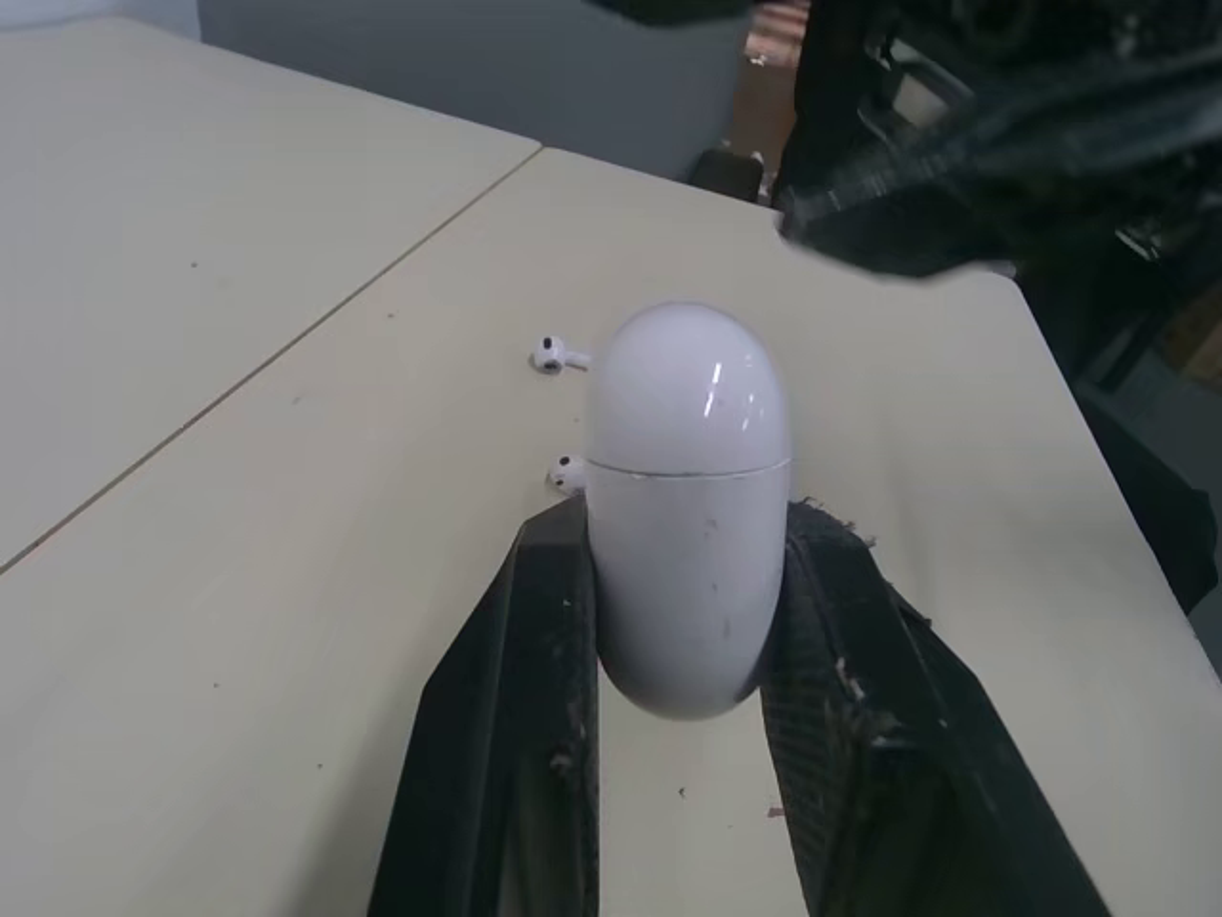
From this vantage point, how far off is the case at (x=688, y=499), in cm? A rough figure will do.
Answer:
7 centimetres
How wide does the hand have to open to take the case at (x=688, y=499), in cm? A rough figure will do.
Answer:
2 centimetres
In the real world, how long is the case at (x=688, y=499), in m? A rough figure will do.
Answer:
0.04 metres
